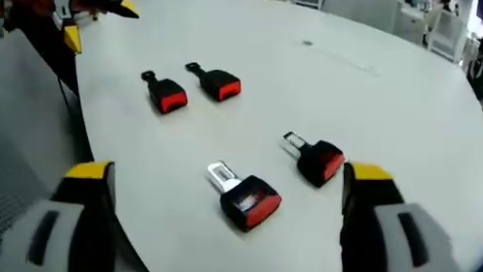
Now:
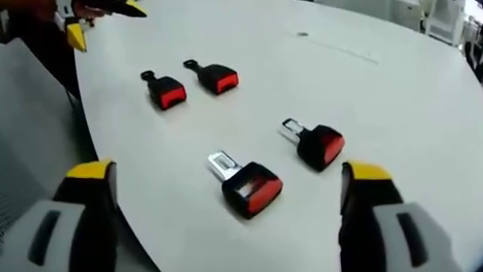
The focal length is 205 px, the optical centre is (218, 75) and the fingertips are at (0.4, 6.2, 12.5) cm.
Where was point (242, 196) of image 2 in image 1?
[240, 210]
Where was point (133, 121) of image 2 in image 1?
[132, 123]
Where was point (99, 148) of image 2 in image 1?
[95, 150]
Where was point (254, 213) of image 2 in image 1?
[251, 227]
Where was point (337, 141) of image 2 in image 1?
[337, 158]
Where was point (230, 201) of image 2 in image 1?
[228, 214]
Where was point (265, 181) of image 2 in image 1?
[264, 196]
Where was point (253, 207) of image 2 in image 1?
[251, 221]
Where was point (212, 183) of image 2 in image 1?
[210, 194]
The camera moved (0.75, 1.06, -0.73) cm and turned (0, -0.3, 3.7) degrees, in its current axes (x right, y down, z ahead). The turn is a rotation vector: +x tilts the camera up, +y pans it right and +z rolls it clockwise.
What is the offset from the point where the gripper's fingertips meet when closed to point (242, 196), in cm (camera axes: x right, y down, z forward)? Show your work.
In image 1: (240, 210)
Lens distortion: too large to triangulate
Depth by eye ≈ 16.3 cm
Right of the camera ≈ 2.1 cm
Down from the camera ≈ 11.1 cm
Offset = (right, down, depth) − fingertips = (2.1, 11.1, 16.3) − (0.4, 6.2, 12.5) = (1.7, 4.9, 3.8) cm
Would the fingertips close on that exact spot? no
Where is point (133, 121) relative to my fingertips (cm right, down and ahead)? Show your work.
In image 1: (132, 123)
Lens distortion: small
Without the rotation = (132, 123) rotated by (0, 0.3, -3.7) degrees = (137, 128)
Shift in y = 128 − 121 = 7 px, too small to triangulate
Depth by eye ≈ 30.5 cm
Right of the camera ≈ -13.8 cm
Down from the camera ≈ 7.4 cm
Offset = (right, down, depth) − fingertips = (-13.8, 7.4, 30.5) − (0.4, 6.2, 12.5) = (-14.2, 1.2, 18.0) cm
Would the fingertips close on that exact spot? no
